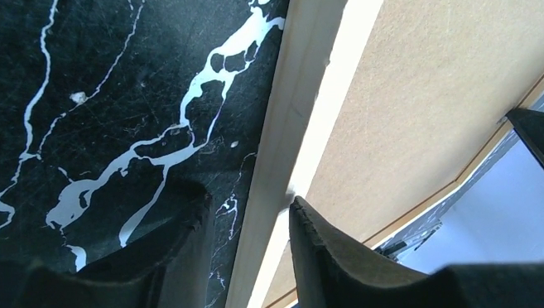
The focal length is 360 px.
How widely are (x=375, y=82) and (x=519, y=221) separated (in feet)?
2.406

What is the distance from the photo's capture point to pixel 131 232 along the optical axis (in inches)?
5.21

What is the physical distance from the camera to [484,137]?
1.201 feet

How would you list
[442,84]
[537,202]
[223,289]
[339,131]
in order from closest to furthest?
[339,131] < [442,84] < [223,289] < [537,202]

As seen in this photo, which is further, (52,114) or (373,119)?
(373,119)

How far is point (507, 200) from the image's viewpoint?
2.361ft

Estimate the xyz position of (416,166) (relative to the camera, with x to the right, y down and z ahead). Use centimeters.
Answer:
(10.9, 1.0, 27.5)

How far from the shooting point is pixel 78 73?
0.079 metres

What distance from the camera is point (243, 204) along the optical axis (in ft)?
0.563

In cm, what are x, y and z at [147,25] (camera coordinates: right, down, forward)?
(-2.9, -3.0, 8.2)

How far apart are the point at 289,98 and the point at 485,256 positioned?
0.802 metres

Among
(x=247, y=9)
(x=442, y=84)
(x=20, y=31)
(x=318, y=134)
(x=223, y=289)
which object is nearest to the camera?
(x=20, y=31)

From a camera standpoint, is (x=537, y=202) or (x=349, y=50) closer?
(x=349, y=50)

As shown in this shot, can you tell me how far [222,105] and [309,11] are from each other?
0.039 metres

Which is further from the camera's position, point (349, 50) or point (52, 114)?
point (349, 50)

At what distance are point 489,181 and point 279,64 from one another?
0.766 meters

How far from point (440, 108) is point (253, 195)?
0.425ft

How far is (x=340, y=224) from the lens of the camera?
261 mm

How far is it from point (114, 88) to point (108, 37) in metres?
0.014

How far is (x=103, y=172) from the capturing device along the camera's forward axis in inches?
4.07

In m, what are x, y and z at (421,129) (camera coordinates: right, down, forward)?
(0.091, -0.015, 0.222)

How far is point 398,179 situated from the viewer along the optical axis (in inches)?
10.60

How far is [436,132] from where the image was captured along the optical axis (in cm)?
24.5
